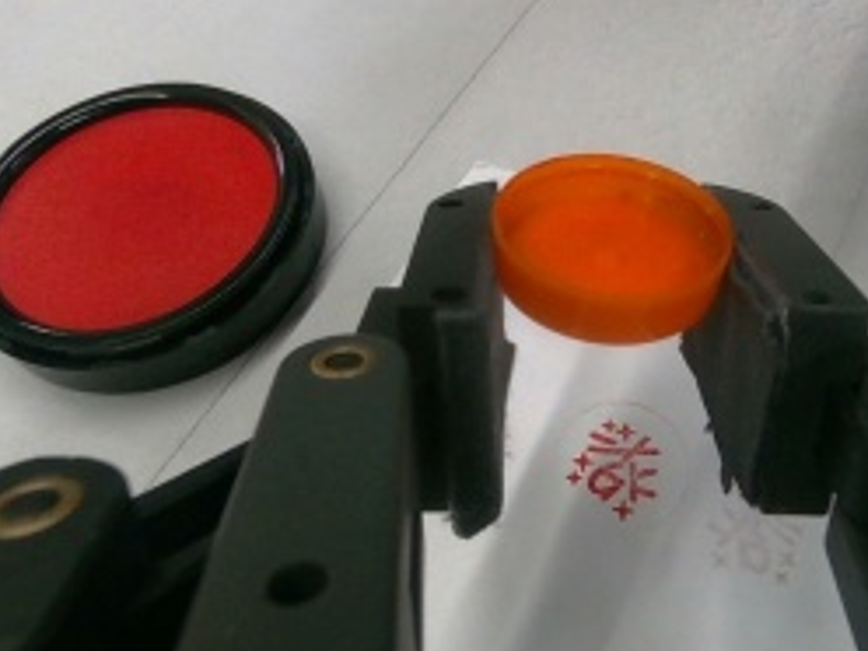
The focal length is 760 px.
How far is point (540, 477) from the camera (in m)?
0.13
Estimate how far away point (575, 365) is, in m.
0.14
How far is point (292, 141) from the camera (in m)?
0.16
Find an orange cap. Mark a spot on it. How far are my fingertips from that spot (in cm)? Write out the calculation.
Where the fingertips would meet: pixel (579, 289), depth ≈ 10.8 cm
Orange cap: pixel (610, 229), depth ≈ 8.0 cm
Ahead = object depth - fingertip depth = 8.0 - 10.8 = -2.8 cm
Right of the fingertips ≈ 0.2 cm
Down from the fingertips ≈ -0.5 cm
Straight-line distance = sqrt(ahead^2 + right^2 + down^2) = sqrt((-2.8)^2 + 0.2^2 + (-0.5)^2) = 2.9 cm
